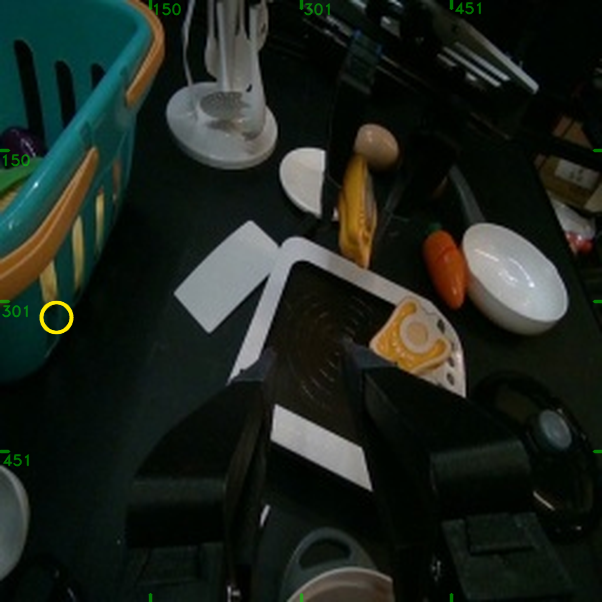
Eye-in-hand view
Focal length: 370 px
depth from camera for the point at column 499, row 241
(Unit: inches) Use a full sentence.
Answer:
The distance between the camera and the point at column 499, row 241 comes out to 16.8 inches.
